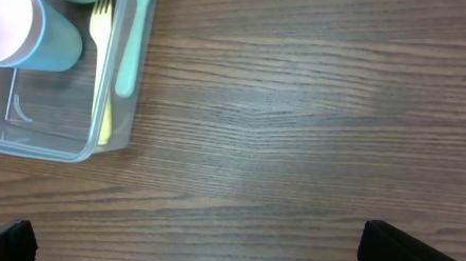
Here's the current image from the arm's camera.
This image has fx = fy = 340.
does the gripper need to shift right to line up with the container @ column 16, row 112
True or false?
false

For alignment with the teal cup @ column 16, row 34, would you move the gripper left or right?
left

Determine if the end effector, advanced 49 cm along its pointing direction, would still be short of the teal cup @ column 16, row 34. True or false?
false

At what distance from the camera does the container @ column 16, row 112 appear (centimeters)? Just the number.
39.8

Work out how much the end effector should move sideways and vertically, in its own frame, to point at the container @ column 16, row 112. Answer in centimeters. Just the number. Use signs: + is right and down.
-20.7, 9.1

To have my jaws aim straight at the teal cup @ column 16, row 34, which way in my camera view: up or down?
up

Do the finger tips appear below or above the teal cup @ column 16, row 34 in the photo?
below

